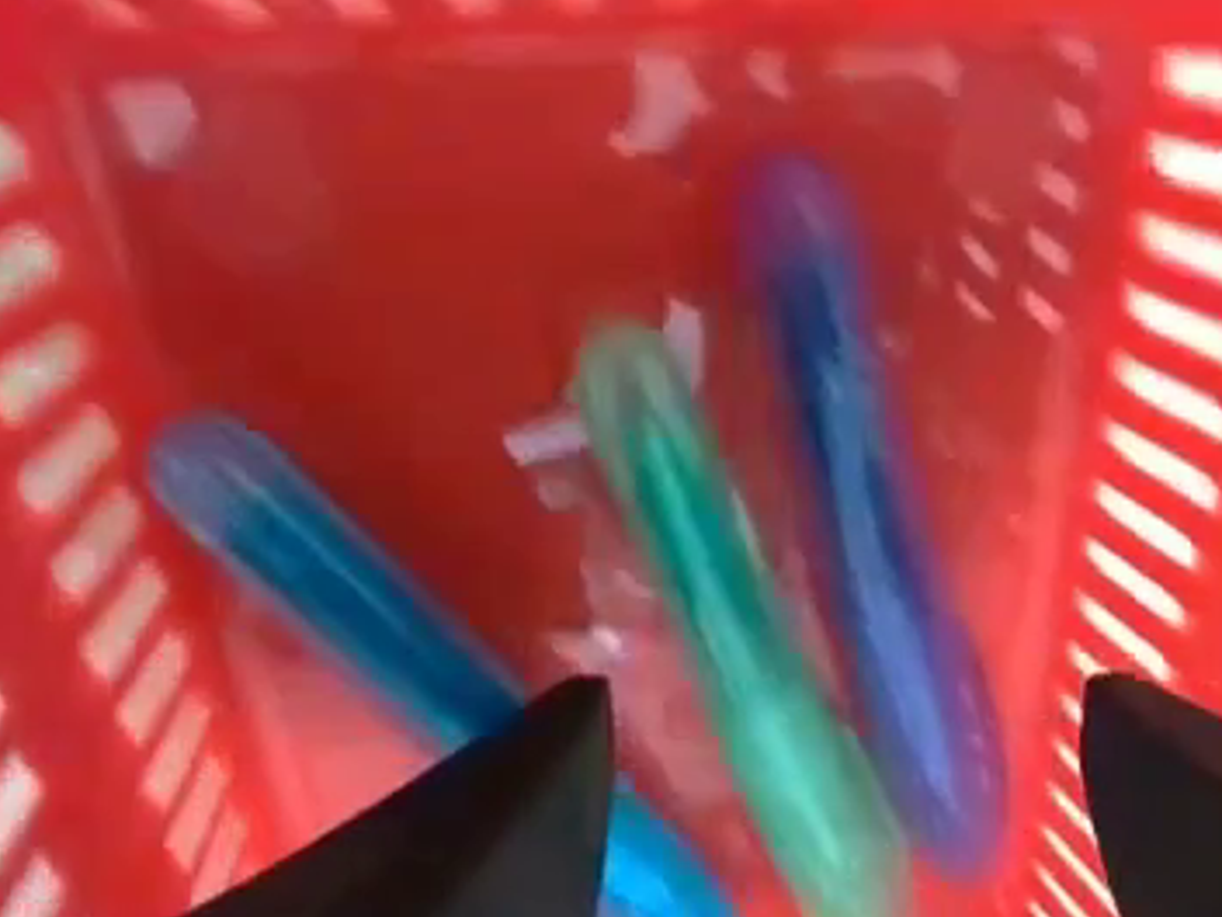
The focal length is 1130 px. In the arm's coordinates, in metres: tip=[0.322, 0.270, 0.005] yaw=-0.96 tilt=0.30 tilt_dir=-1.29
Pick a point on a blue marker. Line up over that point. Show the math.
Blue marker: at (911, 661)
Spot straight below the gripper: (820, 672)
Gap right in the image ≈ 0.009 m
Gap up in the image ≈ 0.000 m
Image right, in the arm's axes = (cos(yaw), sin(yaw)) = (cos(-0.96), sin(-0.96)) = (0.574, -0.819)
Image up, in the arm's axes = (-sin(yaw), cos(yaw)) = (0.819, 0.574)
Move = gap right × image right + gap up × image up = 0.009 × (0.574, -0.819) + 0.000 × (0.819, 0.574) = (0.005, -0.007) m
Target = tip + move = (0.322, 0.270) + (0.005, -0.007) = (0.327, 0.263) m
Length of the move = √(0.005² + (-0.007)²) = 0.009 m
Lined up already (within 0.02 m)? 0.009 < 0.02, so yes
